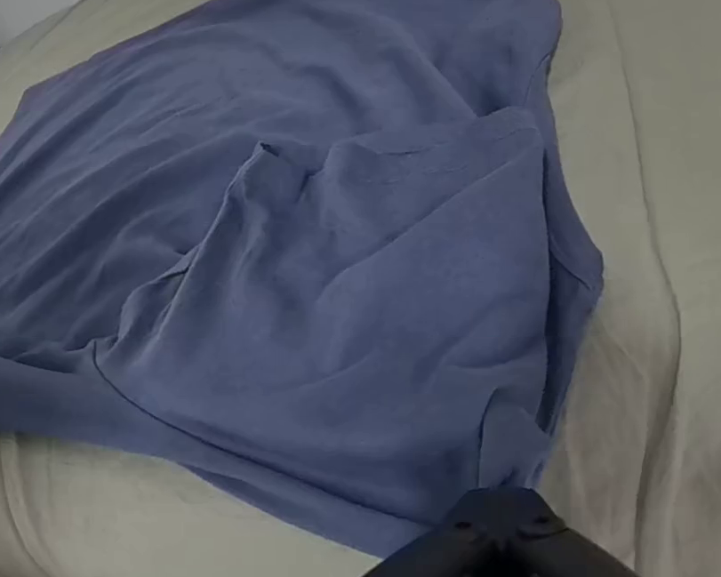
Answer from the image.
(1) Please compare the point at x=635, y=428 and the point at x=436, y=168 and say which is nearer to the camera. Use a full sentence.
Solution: Depth-wise, of the point at x=635, y=428 and the point at x=436, y=168, the nearer is the point at x=635, y=428.
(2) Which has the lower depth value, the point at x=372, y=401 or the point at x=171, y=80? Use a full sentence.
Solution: In the depth comparison of the point at x=372, y=401 and the point at x=171, y=80, the closer one is the point at x=372, y=401.
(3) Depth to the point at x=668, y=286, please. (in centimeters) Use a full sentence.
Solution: The image puts the point at x=668, y=286 at a depth of 17.6cm.
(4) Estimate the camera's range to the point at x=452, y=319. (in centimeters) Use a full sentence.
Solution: The image puts the point at x=452, y=319 at a depth of 19.0cm.
